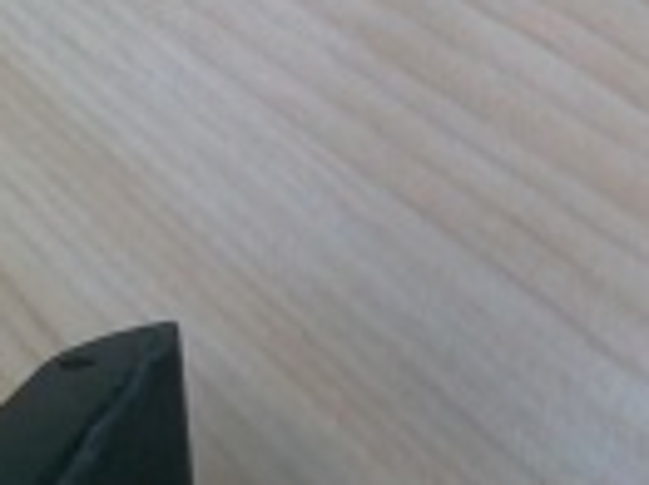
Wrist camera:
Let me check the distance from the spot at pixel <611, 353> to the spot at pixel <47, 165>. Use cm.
6.7 cm.
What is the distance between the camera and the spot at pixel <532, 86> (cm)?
13.3 cm.
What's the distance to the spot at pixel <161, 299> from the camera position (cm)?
12.0 cm.
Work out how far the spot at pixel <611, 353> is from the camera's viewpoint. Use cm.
11.4 cm.
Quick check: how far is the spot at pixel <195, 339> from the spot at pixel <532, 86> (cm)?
5.2 cm.
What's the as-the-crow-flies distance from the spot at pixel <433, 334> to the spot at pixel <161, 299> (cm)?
3.0 cm.
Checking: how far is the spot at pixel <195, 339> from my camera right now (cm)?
11.8 cm.
